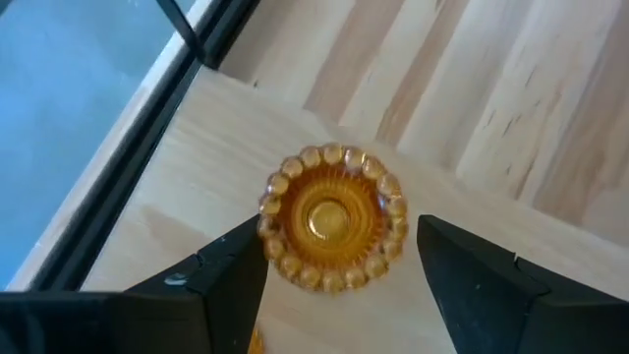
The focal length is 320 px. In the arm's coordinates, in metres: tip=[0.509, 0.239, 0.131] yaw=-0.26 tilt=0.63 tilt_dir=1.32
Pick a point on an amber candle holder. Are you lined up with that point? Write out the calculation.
Amber candle holder: at (332, 226)
Going straight down, the gripper lands at: (346, 235)
Error right in the picture ≈ -0.005 m
Error up in the picture ≈ 0.002 m
Picture right, in the arm's axes = (cos(yaw), sin(yaw)) = (cos(-0.26), sin(-0.26)) = (0.966, -0.257)
Picture up, in the arm's axes = (-sin(yaw), cos(yaw)) = (0.257, 0.966)
Move = error right × picture right + error up × picture up = -0.005 × (0.966, -0.257) + 0.002 × (0.257, 0.966) = (-0.004, 0.003) m
Target = tip + move = (0.509, 0.239) + (-0.004, 0.003) = (0.505, 0.242) m
Distance to move = √((-0.004)² + 0.003²) = 0.005 m
Lined up (within 0.02 m)? 0.005 < 0.02, so yes
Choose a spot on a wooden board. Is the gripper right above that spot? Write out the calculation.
Wooden board: at (234, 132)
Going straight down, the gripper lands at: (346, 235)
Error right in the picture ≈ -0.056 m
Error up in the picture ≈ 0.062 m
Picture right, in the arm's axes = (cos(yaw), sin(yaw)) = (cos(-0.26), sin(-0.26)) = (0.966, -0.257)
Picture up, in the arm's axes = (-sin(yaw), cos(yaw)) = (0.257, 0.966)
Move = error right × picture right + error up × picture up = -0.056 × (0.966, -0.257) + 0.062 × (0.257, 0.966) = (-0.038, 0.074) m
Target = tip + move = (0.509, 0.239) + (-0.038, 0.074) = (0.471, 0.313) m
Distance to move = √((-0.038)² + 0.074²) = 0.083 m
Lined up (within 0.02 m)? 0.083 ≥ 0.02, so no
